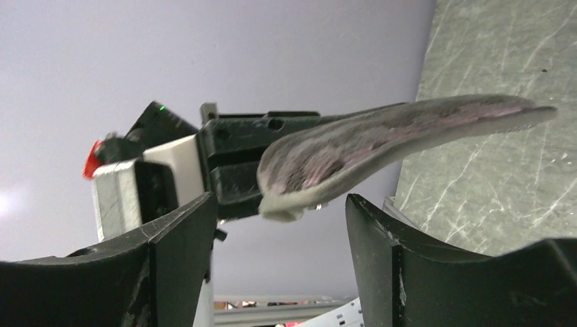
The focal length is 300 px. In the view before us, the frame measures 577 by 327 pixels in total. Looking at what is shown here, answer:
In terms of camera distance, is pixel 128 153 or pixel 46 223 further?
pixel 46 223

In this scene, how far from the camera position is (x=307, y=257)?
2.355 feet

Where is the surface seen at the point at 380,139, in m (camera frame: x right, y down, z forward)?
(0.033, -0.009, 0.114)

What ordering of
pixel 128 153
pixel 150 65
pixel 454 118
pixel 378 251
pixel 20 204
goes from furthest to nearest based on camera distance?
1. pixel 20 204
2. pixel 150 65
3. pixel 128 153
4. pixel 454 118
5. pixel 378 251

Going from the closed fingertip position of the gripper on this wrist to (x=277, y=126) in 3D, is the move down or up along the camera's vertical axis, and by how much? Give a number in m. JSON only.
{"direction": "up", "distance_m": 0.041}

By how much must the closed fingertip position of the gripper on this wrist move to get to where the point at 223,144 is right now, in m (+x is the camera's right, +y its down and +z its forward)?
(-0.037, -0.030, 0.029)

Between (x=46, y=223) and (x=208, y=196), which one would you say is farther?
(x=46, y=223)

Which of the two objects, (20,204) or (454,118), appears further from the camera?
(20,204)

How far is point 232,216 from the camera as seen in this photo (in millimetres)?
184

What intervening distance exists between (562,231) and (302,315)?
507 mm

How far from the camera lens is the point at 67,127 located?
0.562 meters

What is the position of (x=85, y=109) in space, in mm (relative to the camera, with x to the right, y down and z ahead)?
(-396, -100, 555)

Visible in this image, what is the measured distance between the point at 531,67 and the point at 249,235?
0.582 m

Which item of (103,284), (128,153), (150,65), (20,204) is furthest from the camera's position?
(20,204)

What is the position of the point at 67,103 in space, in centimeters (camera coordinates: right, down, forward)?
(-42.6, -10.9, 54.8)

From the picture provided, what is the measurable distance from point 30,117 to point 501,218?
0.817 metres

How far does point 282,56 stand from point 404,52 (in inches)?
9.99

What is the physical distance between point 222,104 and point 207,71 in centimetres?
6.6

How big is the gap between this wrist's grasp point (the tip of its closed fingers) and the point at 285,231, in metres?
0.554

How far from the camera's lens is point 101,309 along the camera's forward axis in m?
0.061

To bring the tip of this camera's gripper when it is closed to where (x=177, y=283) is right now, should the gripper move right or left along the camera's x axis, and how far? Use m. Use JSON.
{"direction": "left", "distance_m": 0.033}

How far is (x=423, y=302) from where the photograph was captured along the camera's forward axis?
6.2 centimetres

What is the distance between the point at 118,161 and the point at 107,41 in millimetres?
492

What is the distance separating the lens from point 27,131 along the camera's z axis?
557 millimetres

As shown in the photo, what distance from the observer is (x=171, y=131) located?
24.7 cm

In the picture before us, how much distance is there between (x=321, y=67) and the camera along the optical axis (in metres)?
0.588

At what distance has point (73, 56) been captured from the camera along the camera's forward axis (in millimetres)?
523
